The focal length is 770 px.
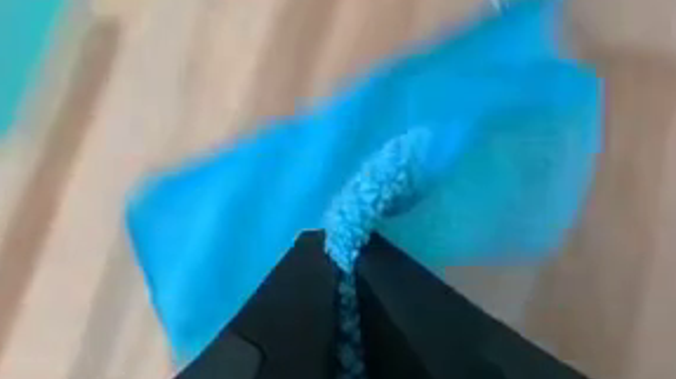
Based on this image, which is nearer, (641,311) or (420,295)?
(420,295)

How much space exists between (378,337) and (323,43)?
1.172 ft

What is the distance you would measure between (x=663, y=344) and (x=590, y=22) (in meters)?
0.161

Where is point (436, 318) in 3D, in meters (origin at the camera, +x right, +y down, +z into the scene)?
(0.010, 0.013, 0.079)

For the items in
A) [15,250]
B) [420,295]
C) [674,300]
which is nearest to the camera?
[420,295]

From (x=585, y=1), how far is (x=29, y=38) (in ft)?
1.058

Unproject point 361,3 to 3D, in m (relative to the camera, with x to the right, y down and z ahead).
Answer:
(0.012, -0.106, 0.430)

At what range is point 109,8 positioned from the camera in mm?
466

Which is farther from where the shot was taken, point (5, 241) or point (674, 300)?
point (5, 241)

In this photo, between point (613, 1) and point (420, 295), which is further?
point (613, 1)

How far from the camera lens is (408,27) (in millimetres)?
420

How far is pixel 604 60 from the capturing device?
39.3cm

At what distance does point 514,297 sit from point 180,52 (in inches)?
9.15

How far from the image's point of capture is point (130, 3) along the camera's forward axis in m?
0.464

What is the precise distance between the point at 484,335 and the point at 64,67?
0.437m

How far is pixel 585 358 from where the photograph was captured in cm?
35.7

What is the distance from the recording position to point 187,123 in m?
0.431

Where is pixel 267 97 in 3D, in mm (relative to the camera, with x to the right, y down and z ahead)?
(-41, -52, 425)

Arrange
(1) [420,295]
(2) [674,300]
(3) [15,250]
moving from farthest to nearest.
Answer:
(3) [15,250] > (2) [674,300] > (1) [420,295]

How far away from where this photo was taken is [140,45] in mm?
453

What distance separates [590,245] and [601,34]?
0.361 ft

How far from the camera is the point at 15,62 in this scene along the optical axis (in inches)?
17.59

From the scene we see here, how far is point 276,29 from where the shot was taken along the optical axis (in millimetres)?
436
